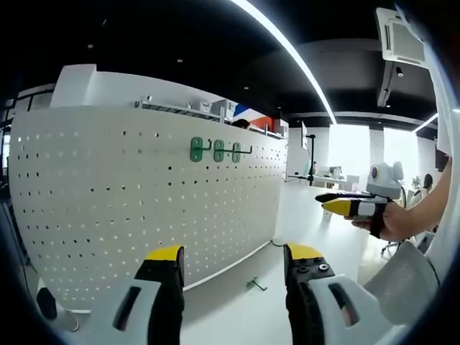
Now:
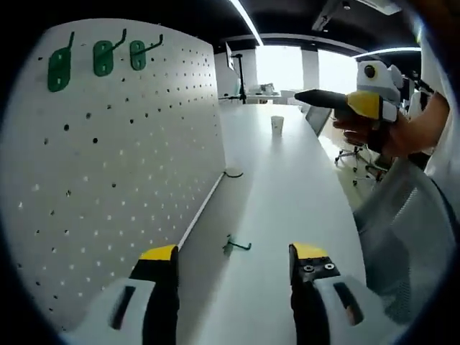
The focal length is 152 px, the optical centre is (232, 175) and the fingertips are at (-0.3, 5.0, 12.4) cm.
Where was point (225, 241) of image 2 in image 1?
[251, 279]
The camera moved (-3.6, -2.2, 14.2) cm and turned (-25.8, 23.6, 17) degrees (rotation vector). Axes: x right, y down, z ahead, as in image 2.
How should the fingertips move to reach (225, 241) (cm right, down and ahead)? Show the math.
In image 1: (251, 279)
Lens distortion: too large to triangulate
Depth by eye ≈ 26.4 cm
Right of the camera ≈ -1.2 cm
Down from the camera ≈ 12.1 cm
From the fingertips = (right, down, depth) − fingertips = (-1.2, 12.1, 26.4) − (-0.3, 5.0, 12.4) = (-0.9, 7.1, 14.0) cm
If I closed now, would that point be between the fingertips? no
